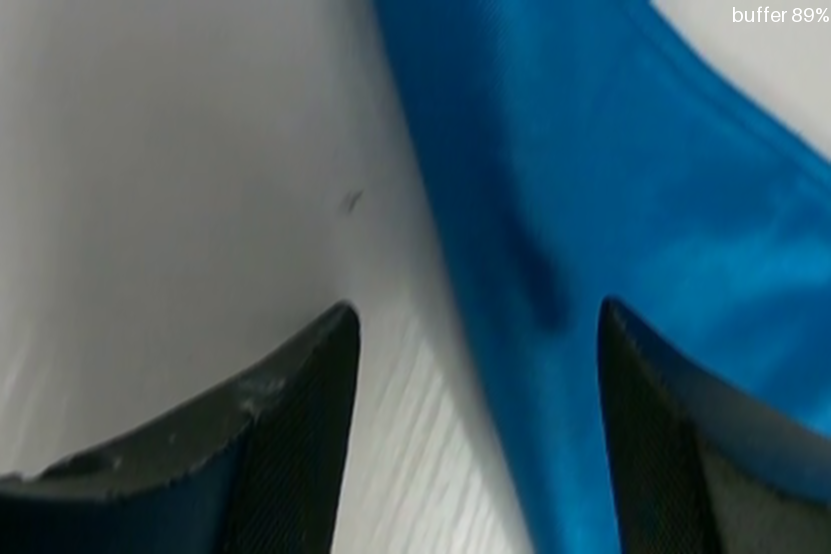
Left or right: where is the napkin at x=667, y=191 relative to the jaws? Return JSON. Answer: {"estimate": "right"}
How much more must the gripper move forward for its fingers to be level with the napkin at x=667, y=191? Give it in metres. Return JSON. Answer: {"estimate_m": 0.046}
